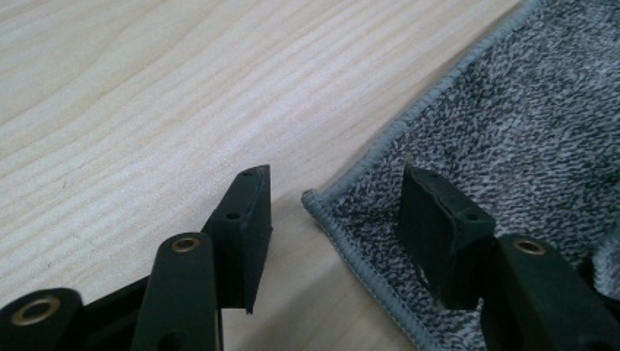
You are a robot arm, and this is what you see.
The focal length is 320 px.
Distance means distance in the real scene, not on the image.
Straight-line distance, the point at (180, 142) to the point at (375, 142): 73 mm.
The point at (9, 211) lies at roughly 109 mm from the camera.
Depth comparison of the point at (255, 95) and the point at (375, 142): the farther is the point at (255, 95).
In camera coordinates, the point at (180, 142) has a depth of 121 mm.
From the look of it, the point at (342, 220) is 96 mm from the camera.
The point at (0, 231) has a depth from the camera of 107 mm.
